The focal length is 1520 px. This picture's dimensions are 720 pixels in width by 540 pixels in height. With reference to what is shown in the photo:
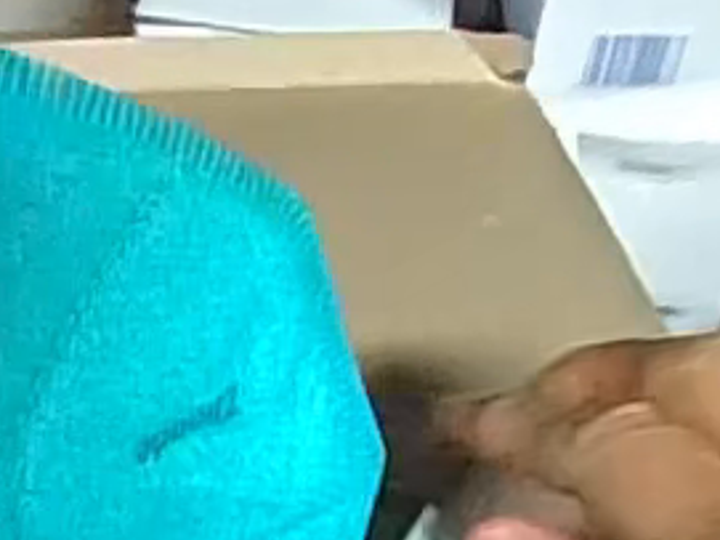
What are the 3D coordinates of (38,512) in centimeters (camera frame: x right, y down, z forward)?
(-5.1, 3.8, 23.7)

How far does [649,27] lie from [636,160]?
96 mm

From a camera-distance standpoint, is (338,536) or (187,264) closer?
(187,264)

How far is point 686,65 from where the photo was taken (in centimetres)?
85.5

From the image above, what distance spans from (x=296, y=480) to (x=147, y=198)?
61 mm

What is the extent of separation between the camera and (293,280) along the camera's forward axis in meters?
0.265

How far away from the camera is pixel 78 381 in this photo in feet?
0.786

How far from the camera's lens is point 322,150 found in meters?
0.528

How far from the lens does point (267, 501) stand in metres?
0.269

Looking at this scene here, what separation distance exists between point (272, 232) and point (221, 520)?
51 millimetres

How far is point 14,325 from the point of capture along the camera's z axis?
0.233 metres

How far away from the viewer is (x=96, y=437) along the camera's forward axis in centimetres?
24.3

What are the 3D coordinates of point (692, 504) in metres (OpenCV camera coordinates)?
(0.056, 0.040, 0.260)

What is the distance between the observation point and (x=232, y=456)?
10.33 inches

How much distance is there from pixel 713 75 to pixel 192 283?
25.87 inches

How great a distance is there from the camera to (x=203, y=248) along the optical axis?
25.2cm

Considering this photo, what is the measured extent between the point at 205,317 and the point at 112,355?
19mm

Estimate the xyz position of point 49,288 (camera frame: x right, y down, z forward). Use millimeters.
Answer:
(-49, 3, 235)

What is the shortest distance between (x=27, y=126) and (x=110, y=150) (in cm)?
1.4
